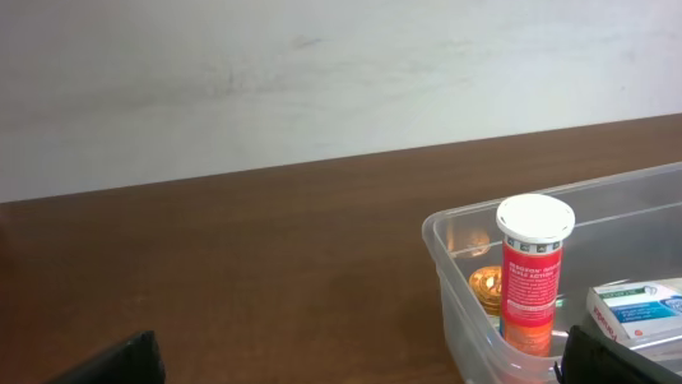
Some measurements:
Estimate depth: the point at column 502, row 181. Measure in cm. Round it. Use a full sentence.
The point at column 502, row 181 sits 51 centimeters from the camera.
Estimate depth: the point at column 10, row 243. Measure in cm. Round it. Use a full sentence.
The point at column 10, row 243 sits 56 centimeters from the camera.
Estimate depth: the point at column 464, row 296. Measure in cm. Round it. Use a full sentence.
The point at column 464, row 296 sits 21 centimeters from the camera.
